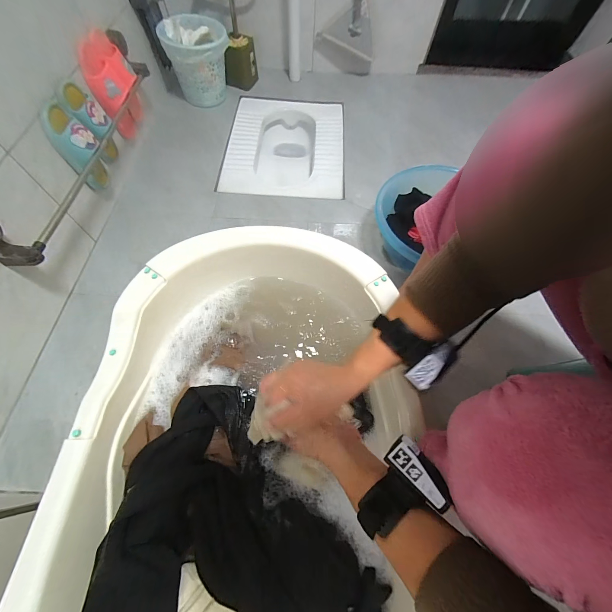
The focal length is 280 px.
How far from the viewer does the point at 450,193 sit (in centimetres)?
46.6

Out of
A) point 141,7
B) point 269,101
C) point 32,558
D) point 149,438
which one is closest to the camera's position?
point 32,558

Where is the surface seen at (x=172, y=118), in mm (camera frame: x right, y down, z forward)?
(-495, -699, 1031)

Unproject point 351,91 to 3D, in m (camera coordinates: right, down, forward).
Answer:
(0.199, -0.931, 1.201)

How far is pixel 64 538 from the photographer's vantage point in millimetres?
354

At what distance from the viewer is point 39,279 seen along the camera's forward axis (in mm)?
618

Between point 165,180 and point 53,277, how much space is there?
1.538 ft

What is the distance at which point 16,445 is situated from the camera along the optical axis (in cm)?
55.6

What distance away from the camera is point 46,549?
0.342 meters

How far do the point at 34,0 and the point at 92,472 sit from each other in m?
0.961

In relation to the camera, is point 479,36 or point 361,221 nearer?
point 361,221

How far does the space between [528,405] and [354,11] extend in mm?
1499

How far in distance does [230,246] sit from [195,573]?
50.8 centimetres

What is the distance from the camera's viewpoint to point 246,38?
1120 mm

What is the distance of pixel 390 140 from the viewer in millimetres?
1101

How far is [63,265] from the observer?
666 millimetres

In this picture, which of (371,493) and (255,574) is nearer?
(371,493)

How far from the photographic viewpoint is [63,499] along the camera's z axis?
36.5cm

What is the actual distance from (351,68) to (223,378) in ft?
4.605

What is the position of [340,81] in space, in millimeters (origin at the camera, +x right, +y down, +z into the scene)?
(153, -987, 1215)

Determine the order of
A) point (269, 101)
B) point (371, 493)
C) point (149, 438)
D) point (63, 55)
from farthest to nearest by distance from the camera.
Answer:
point (269, 101)
point (63, 55)
point (149, 438)
point (371, 493)

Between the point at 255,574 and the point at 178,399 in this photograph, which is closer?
the point at 255,574

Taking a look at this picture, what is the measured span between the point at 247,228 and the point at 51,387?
0.551 m
